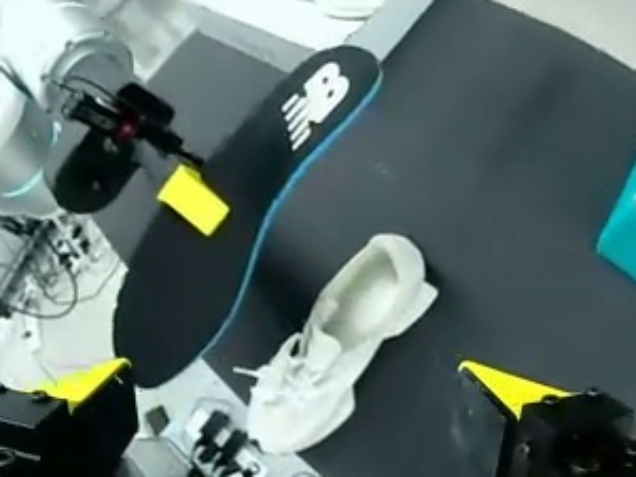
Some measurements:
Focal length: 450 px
From where the picture was taken, the spot at x=314, y=431 is about 46.4cm away.
The distance from the spot at x=304, y=68 to the spot at x=372, y=342 is 27.5cm.
The spot at x=539, y=202 appears at a camera distance of 51.3cm.
